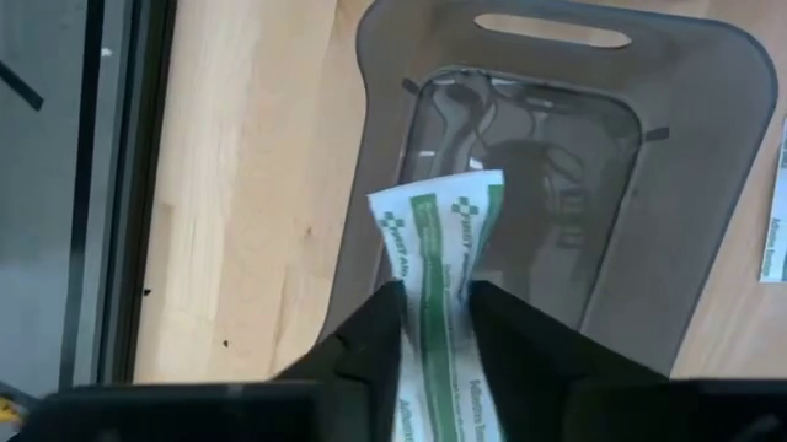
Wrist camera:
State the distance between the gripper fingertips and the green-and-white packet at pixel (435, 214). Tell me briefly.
The green-and-white packet at pixel (435, 214) is located 0.026 metres from the end effector's fingertips.

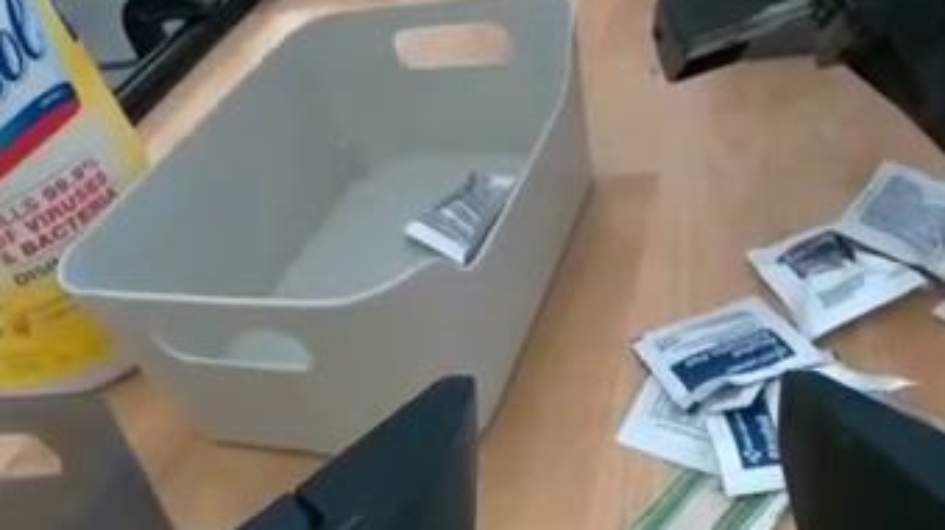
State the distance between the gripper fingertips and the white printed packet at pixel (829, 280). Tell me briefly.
The white printed packet at pixel (829, 280) is located 0.222 metres from the end effector's fingertips.

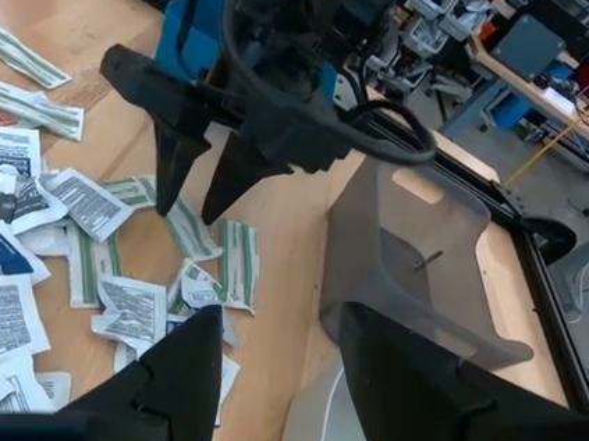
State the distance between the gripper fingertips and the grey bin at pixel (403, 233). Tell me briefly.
The grey bin at pixel (403, 233) is located 0.406 metres from the end effector's fingertips.

